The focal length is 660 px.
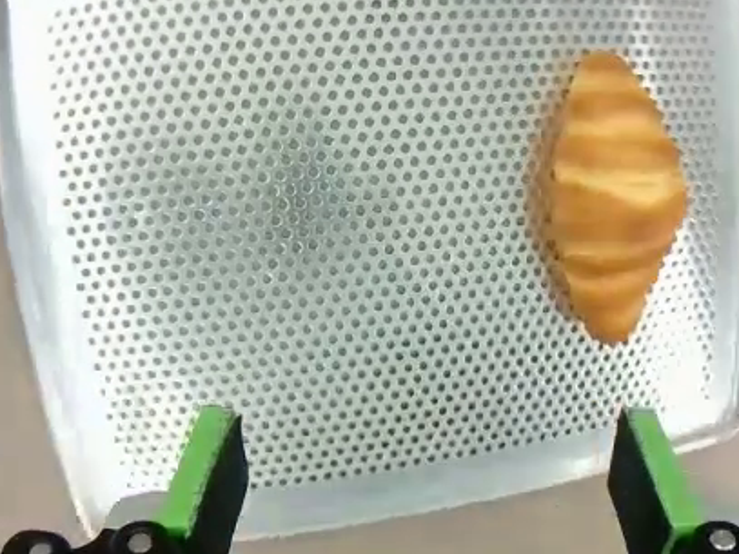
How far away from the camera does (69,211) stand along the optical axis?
0.298 meters

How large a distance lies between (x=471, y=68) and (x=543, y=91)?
0.039m

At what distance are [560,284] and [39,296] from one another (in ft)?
0.884

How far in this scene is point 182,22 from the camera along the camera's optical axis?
0.285 m

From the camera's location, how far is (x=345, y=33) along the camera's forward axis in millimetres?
298

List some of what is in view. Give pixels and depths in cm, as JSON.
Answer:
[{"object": "perforated metal tray", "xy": [298, 187], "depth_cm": 31.0}, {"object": "golden croissant-shaped bread", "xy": [616, 191], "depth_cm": 28.3}]

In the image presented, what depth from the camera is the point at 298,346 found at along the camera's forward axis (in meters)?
0.330

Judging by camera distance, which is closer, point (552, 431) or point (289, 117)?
point (289, 117)

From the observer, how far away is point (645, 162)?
0.282 meters

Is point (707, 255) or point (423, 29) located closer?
point (423, 29)

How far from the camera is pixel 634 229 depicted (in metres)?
0.285

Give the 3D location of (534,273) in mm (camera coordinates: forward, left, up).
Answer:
(337, -86, 1)

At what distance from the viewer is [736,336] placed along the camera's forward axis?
36.4 cm

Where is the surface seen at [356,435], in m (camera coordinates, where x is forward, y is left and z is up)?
(0.345, 0.007, -0.084)

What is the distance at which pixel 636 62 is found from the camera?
316mm

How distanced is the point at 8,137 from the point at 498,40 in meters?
0.245

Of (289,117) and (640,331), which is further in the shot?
(640,331)

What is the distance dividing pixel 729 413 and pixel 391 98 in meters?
0.290
